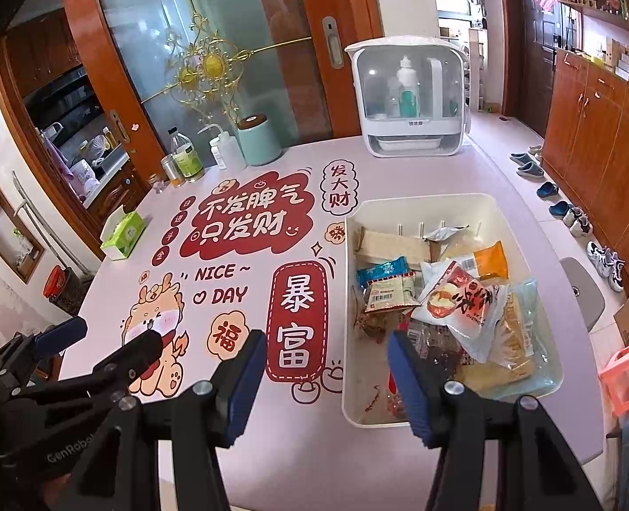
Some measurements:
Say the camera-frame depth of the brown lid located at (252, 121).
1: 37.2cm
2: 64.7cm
2
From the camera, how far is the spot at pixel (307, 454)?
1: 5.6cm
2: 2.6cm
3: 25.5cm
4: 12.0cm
3
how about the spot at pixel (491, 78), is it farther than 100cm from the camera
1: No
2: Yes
2
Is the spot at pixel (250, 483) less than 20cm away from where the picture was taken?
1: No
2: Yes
1
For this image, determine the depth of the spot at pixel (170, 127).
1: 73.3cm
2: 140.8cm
1
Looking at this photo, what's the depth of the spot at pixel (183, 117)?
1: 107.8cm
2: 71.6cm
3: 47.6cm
2
